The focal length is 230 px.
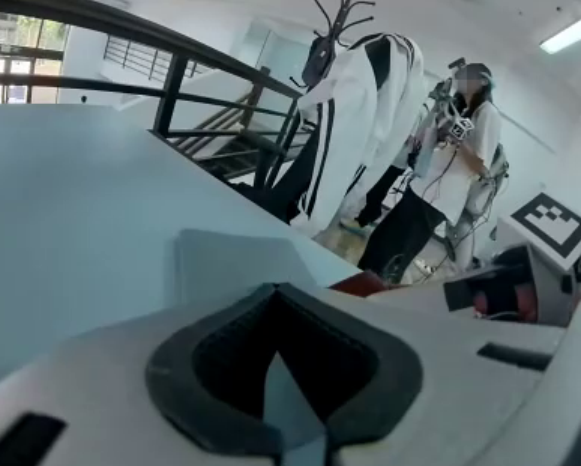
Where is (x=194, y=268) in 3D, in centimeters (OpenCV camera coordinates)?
(-9.3, 3.8, 21.7)

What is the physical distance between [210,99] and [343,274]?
1.019m

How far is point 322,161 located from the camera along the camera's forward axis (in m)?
0.367

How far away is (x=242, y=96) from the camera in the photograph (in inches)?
131.47

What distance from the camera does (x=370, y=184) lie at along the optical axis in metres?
0.596

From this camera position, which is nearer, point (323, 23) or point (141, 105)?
point (141, 105)

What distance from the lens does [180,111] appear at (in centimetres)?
235.3

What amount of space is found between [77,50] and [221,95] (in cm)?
457.9

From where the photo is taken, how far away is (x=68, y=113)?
1.032 ft

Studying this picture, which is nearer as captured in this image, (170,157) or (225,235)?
(225,235)

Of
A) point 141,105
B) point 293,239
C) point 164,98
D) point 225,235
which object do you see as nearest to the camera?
point 225,235

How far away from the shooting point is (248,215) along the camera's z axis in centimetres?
35.2

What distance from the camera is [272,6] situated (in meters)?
2.575

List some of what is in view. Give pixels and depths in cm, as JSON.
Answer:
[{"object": "notebook", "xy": [240, 260], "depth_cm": 25.4}]

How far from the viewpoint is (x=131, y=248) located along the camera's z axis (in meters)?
0.200

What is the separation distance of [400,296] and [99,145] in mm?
469

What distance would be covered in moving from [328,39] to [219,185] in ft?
3.572

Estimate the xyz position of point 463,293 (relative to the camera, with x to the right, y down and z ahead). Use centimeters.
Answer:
(10.8, 4.3, 13.0)
